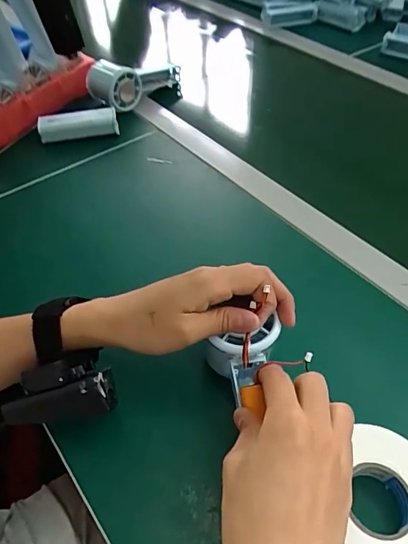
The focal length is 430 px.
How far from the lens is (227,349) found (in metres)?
0.30

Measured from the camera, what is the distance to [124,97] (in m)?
0.64

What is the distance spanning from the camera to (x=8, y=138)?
0.55m

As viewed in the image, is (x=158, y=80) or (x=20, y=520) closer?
(x=20, y=520)

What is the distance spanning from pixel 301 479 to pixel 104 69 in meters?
0.58

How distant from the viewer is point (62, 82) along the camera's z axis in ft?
2.00

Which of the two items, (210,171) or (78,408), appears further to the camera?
(210,171)

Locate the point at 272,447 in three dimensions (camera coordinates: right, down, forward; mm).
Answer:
(33, 86, 209)

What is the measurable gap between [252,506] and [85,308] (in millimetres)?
164

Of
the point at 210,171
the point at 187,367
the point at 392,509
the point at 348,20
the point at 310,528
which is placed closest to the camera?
the point at 310,528

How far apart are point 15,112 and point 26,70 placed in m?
0.06

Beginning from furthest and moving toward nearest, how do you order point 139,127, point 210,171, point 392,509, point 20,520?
1. point 139,127
2. point 210,171
3. point 20,520
4. point 392,509

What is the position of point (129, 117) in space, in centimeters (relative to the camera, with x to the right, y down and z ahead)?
(-10.5, -21.8, 60.5)

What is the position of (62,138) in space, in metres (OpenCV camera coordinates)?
(-0.188, -0.177, 0.570)

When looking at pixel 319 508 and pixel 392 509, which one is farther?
pixel 392 509

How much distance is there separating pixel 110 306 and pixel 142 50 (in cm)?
223.0

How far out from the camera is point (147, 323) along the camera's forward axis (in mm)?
277

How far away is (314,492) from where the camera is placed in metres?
0.20

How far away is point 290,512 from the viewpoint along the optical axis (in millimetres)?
195

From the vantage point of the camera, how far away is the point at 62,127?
563 millimetres

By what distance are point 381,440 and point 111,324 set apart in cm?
19.6

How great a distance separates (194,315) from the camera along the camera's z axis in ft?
0.92

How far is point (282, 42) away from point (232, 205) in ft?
1.64
